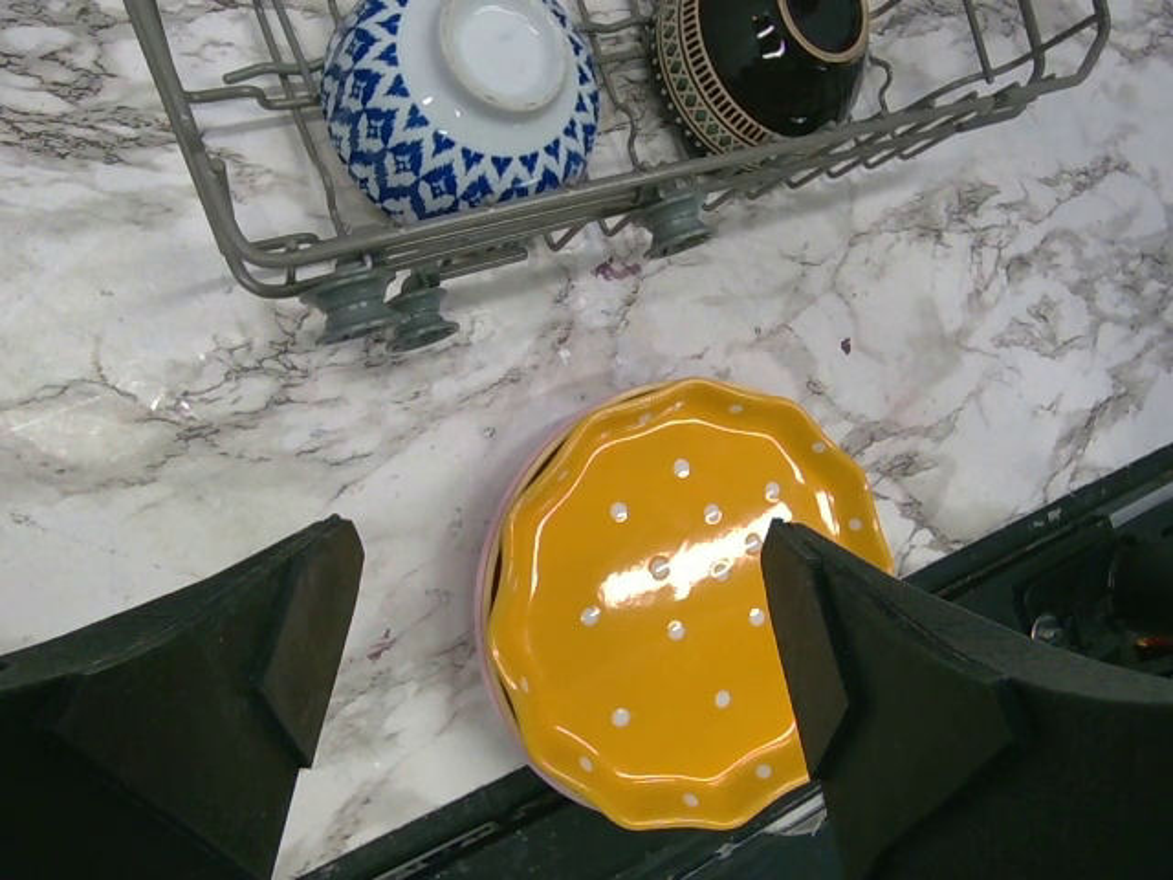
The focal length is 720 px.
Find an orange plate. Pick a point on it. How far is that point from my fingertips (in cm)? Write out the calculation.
Where the fingertips would meet: pixel (560, 540), depth ≈ 14.9 cm
Orange plate: pixel (633, 651), depth ≈ 31.6 cm
Forward = object depth - fingertip depth = 31.6 - 14.9 = 16.7 cm
Right of the fingertips ≈ 2.4 cm
Down from the fingertips ≈ 7.0 cm
Distance = √(forward² + right² + down²) = √(16.7² + 2.4² + 7.0²) = 18.3 cm
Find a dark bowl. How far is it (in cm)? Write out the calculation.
Pixel: (752, 72)
Opposite edges: (658, 76), (860, 76)
Span in pixels = 860 - 658 = 202 px
Real span ≈ 9.4 cm
Distance = focal length × real span / span in pixels = 720 × 9.4 / 202 = 33.5 cm
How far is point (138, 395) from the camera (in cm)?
27.0
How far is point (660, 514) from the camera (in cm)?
32.2
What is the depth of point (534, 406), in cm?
33.2
